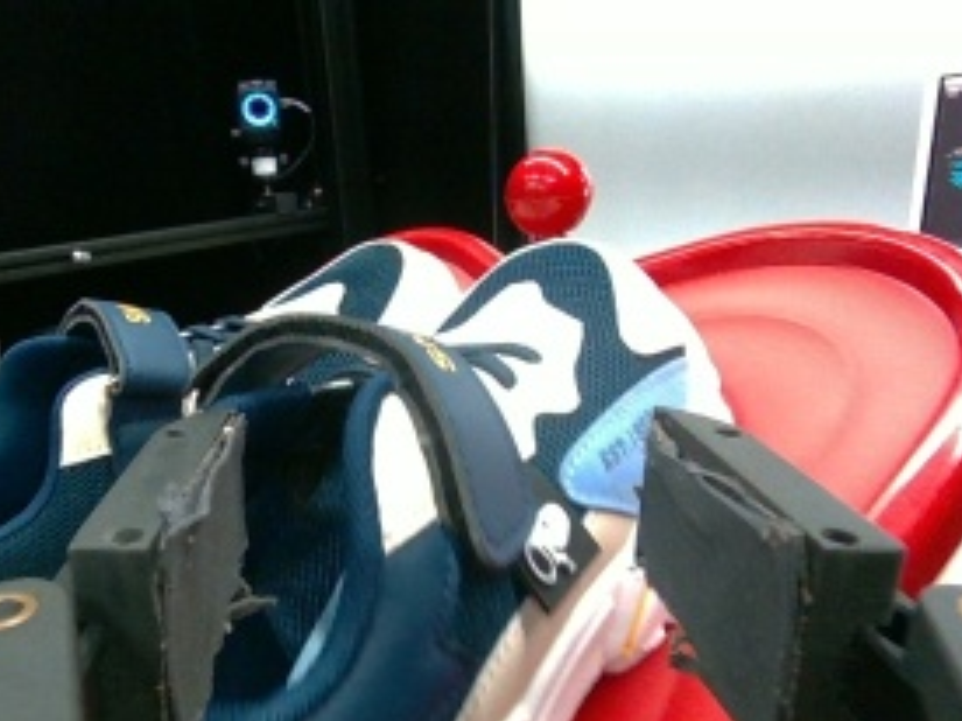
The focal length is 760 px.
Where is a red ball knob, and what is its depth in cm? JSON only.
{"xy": [550, 187], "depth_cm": 27.1}
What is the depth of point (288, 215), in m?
1.36
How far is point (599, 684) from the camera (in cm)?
17.6
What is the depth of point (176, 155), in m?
1.26
